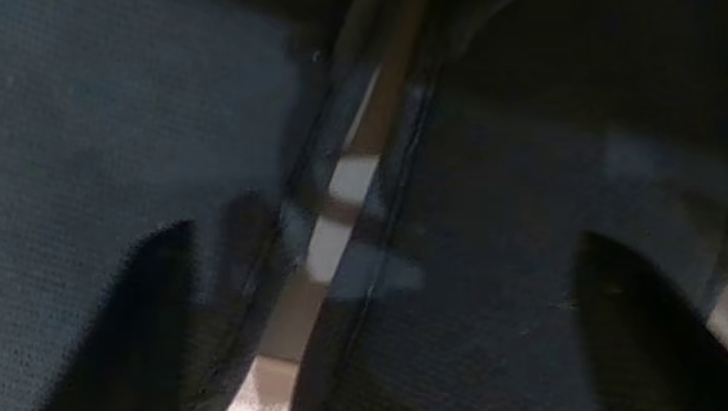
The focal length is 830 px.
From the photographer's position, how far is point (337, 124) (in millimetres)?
164

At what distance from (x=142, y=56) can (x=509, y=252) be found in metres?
0.079

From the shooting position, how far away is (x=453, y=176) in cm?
16.3

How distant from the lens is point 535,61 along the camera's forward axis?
0.559 ft

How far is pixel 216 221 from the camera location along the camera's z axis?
0.157m

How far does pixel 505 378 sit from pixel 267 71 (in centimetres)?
7.4

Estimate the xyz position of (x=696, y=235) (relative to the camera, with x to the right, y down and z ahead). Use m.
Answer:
(0.071, 0.007, 0.181)

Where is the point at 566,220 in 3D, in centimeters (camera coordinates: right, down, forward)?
(4.0, 0.3, 16.8)

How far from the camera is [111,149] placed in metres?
0.154

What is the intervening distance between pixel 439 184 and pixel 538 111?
0.026 m

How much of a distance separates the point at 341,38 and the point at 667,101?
7.0cm

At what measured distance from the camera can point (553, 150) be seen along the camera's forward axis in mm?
169

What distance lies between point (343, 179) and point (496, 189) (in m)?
0.031

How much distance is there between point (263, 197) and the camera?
6.27 inches

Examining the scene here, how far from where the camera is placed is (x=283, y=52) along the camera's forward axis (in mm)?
161

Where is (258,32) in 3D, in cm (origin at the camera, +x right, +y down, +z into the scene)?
(-2.0, -3.2, 16.0)

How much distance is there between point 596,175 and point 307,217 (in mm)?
60

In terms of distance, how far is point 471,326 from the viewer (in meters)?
0.159
